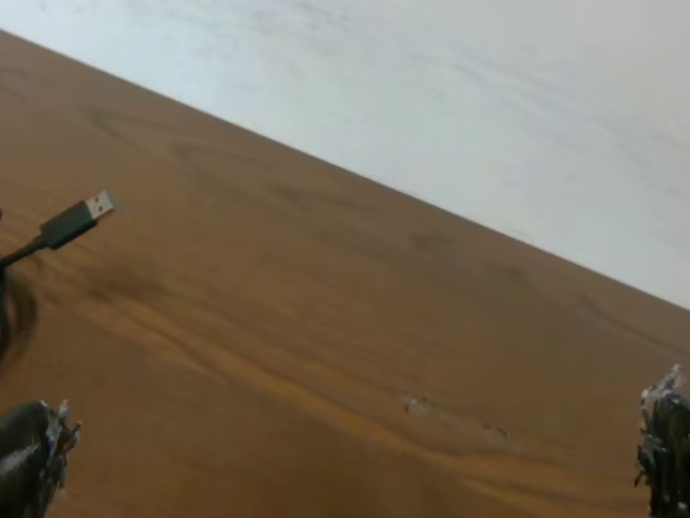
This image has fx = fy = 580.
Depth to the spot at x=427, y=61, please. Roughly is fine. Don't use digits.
five hundred fifty-six millimetres
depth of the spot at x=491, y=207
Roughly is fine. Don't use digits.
six hundred ten millimetres
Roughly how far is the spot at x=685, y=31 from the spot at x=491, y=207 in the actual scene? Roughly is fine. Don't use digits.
two hundred thirty millimetres
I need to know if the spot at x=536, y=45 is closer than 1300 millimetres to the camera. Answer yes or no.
yes
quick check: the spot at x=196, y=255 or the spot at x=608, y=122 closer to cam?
the spot at x=196, y=255
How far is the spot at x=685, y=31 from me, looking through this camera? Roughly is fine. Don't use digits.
four hundred ninety-nine millimetres
